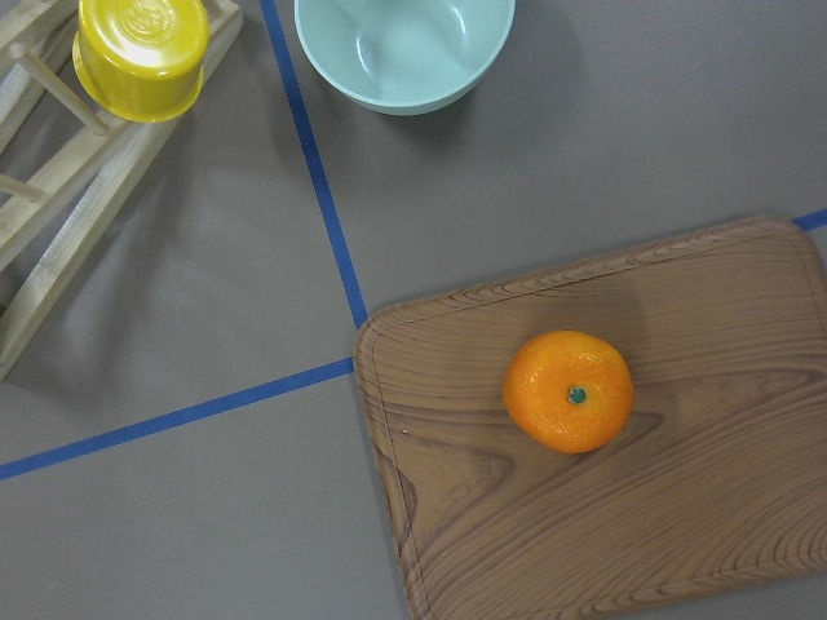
Edge to edge, the orange spans 7 centimetres.
The z-distance from the camera to the orange is 33 centimetres.
